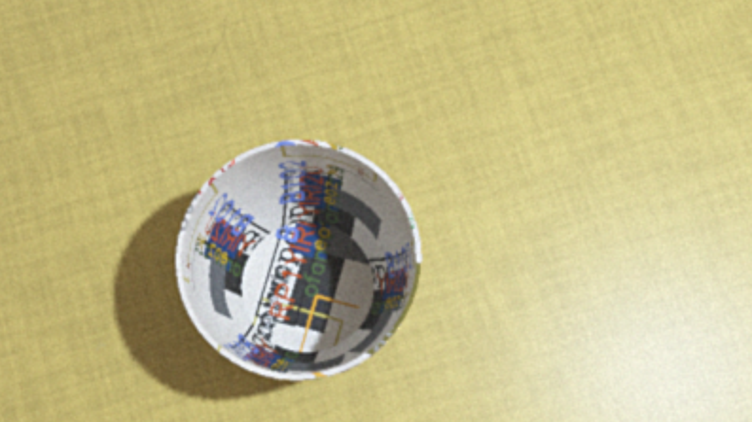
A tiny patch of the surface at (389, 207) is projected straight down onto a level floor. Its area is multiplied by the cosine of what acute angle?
84°

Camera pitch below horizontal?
75°

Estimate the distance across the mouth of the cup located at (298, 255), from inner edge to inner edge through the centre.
0.073 meters

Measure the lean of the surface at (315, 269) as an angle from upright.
90°

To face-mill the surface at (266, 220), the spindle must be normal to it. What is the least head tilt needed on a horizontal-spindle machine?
25°

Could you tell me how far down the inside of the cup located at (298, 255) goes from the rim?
0.053 meters

